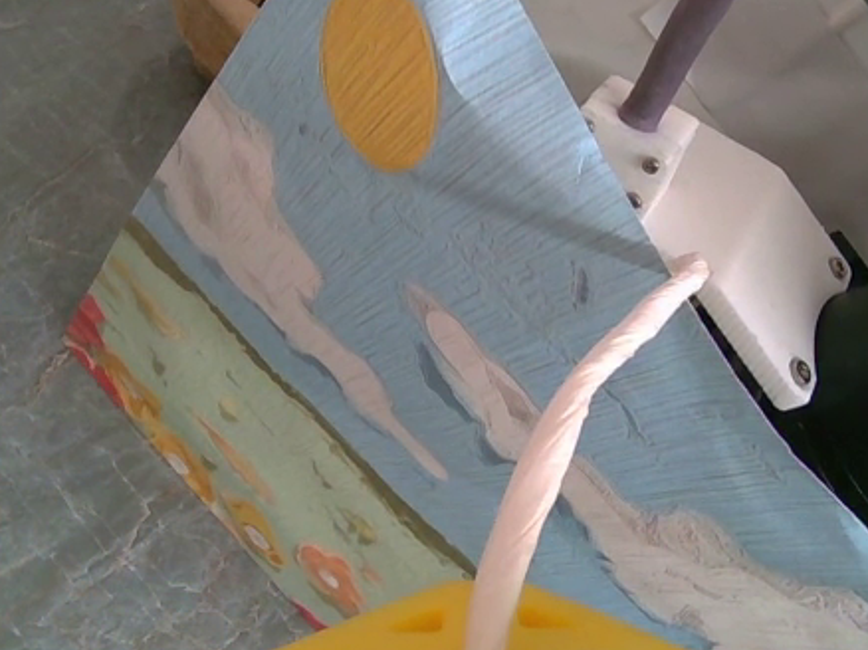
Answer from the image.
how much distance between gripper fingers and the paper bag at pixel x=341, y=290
0.087 metres
